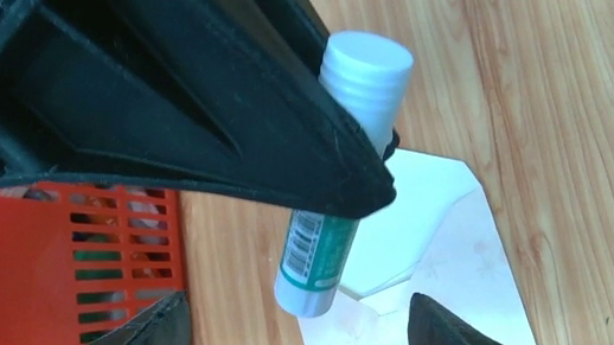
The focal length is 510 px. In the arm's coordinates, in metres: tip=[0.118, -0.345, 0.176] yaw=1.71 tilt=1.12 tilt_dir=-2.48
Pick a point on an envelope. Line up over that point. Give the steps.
Envelope: at (428, 246)
Going straight down, the gripper lands at: (309, 303)
Offset right in the image ≈ -0.056 m, ignoring height (the point only appears right of the landing spot because of the viewpoint)
Offset up in the image ≈ 0.018 m
Image right, in the arm's axes = (cos(yaw), sin(yaw)) = (cos(1.71), sin(1.71)) = (-0.139, 0.990)
Image up, in the arm's axes = (-sin(yaw), cos(yaw)) = (-0.990, -0.139)
Move = offset right × image right + offset up × image up = -0.056 × (-0.139, 0.990) + 0.018 × (-0.990, -0.139) = (-0.010, -0.058) m
Goal = tip + move = (0.118, -0.345) + (-0.010, -0.058) = (0.108, -0.403) m
Length of the move = √((-0.010)² + (-0.058)²) = 0.059 m
Lined up before the move (within 0.02 m)? 0.059 ≥ 0.02, so no
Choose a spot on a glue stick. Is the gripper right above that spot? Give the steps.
Glue stick: at (365, 72)
Going straight down, the gripper lands at: (309, 303)
Offset right in the image ≈ 0.040 m
Offset up in the image ≈ 0.054 m
Image right, in the arm's axes = (cos(yaw), sin(yaw)) = (cos(1.71), sin(1.71)) = (-0.139, 0.990)
Image up, in the arm's axes = (-sin(yaw), cos(yaw)) = (-0.990, -0.139)
Move = offset right × image right + offset up × image up = 0.040 × (-0.139, 0.990) + 0.054 × (-0.990, -0.139) = (-0.059, 0.032) m
Goal = tip + move = (0.118, -0.345) + (-0.059, 0.032) = (0.059, -0.313) m
Length of the move = √((-0.059)² + 0.032²) = 0.067 m
Lined up (within 0.02 m)? 0.067 ≥ 0.02, so no
